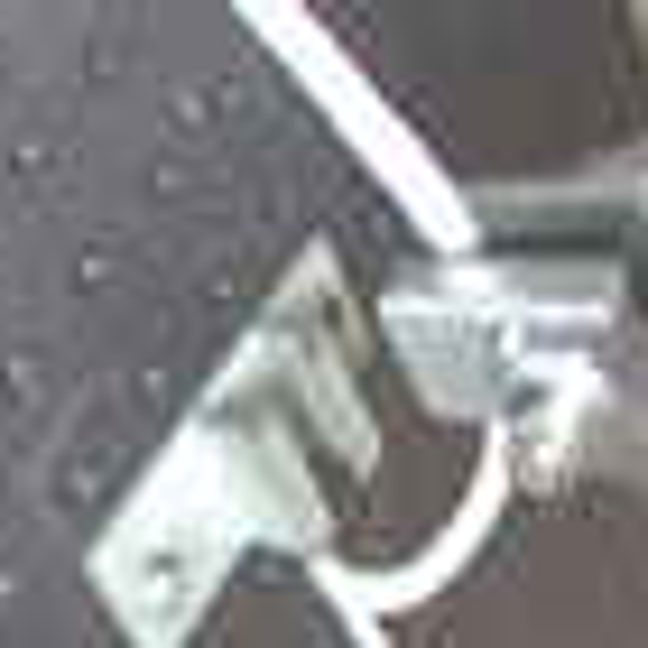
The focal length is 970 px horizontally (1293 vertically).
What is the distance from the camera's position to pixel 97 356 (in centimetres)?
20.6

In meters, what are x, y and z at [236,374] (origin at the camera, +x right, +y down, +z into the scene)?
(-0.021, 0.009, 0.229)

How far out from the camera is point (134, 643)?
0.697 feet

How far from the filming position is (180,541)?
8.59 inches

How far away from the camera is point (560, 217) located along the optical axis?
0.127m

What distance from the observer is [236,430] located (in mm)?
206

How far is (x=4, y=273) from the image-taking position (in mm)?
191

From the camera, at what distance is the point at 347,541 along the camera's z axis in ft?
0.848

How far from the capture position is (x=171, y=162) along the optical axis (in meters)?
0.219

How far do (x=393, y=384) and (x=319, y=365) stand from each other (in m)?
0.060

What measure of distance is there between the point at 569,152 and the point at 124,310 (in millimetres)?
182

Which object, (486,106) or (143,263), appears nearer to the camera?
(143,263)

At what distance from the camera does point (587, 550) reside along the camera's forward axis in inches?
13.45

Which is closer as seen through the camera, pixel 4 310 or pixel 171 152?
pixel 4 310

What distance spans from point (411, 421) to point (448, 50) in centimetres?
8.4

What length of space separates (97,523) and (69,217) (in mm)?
50

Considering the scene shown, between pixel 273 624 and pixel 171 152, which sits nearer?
pixel 171 152

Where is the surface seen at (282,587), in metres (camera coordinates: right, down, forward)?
(-0.010, 0.050, 0.242)

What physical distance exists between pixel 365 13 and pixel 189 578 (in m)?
0.124

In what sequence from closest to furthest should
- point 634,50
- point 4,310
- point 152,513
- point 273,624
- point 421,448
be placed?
point 4,310 < point 152,513 < point 273,624 < point 421,448 < point 634,50

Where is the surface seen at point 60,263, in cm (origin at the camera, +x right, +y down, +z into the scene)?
(-5.6, -1.0, 20.0)

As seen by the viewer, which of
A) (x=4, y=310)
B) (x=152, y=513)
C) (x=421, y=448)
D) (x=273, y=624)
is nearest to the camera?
(x=4, y=310)

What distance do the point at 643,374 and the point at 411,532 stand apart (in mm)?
175
